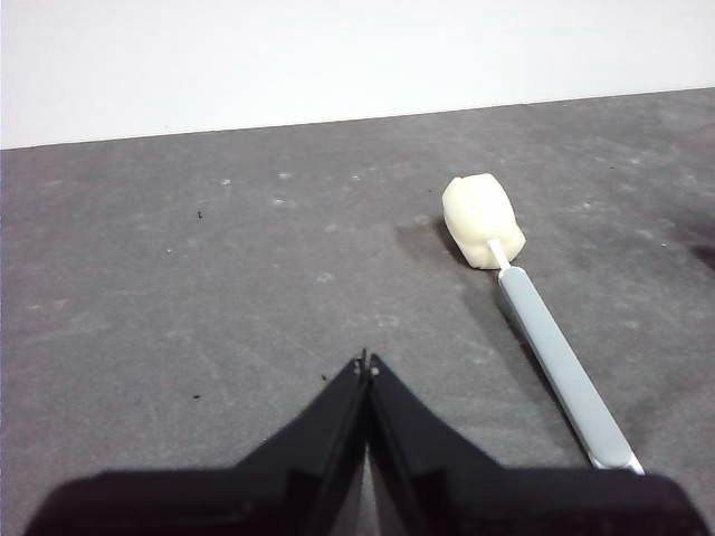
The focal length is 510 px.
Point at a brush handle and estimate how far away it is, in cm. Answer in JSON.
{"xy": [609, 451], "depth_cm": 24.1}
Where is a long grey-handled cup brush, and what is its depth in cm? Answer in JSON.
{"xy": [480, 218], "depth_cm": 38.6}
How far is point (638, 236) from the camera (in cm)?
44.7
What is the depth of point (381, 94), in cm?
75.0
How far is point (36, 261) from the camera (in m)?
0.41
